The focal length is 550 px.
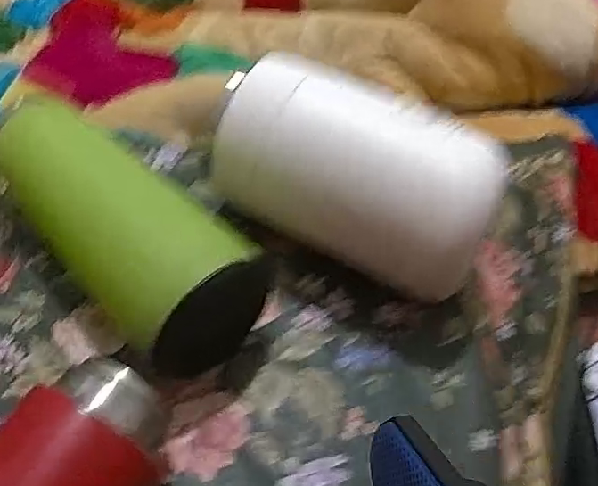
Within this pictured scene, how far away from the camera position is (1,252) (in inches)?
10.70

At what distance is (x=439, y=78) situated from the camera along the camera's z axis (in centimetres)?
57.5

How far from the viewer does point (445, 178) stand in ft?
0.756

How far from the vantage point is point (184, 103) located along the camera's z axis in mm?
507

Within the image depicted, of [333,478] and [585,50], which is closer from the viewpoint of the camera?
[333,478]

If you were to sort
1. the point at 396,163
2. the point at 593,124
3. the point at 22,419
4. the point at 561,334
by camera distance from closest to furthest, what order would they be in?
1. the point at 22,419
2. the point at 396,163
3. the point at 561,334
4. the point at 593,124

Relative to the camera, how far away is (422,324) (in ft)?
0.899

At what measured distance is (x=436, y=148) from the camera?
0.235 meters

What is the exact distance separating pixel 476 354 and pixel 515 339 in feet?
0.282

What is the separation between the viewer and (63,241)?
0.785 feet

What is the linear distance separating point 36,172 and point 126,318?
3.82 inches

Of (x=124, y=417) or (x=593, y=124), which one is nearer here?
(x=124, y=417)

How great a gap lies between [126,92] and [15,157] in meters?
0.303

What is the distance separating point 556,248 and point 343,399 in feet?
0.823

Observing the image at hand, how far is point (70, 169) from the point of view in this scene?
0.242 meters

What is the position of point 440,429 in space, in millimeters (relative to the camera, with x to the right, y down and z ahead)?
(69, 82, 238)

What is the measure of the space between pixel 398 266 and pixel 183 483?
0.436ft

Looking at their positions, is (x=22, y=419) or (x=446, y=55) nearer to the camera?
(x=22, y=419)

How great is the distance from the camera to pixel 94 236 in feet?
0.736

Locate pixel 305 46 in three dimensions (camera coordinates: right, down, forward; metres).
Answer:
(0.016, -0.221, 0.603)

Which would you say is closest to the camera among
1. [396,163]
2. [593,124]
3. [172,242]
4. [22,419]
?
[22,419]

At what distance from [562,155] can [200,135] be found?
1.133ft

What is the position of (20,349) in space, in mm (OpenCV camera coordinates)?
(-133, 52, 238)
